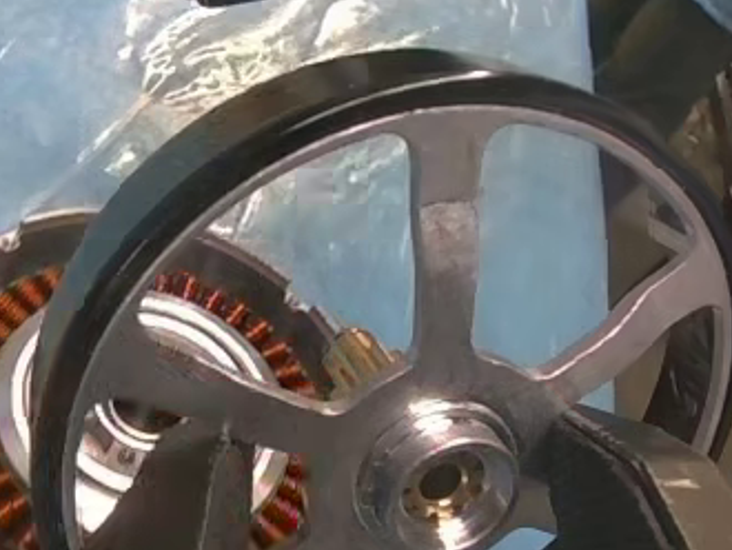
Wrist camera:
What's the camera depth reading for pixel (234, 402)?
About 97mm.
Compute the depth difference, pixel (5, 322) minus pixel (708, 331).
The gap is 54mm.
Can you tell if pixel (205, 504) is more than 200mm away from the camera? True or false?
False.
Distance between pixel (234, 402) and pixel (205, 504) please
Around 21mm, point to point.
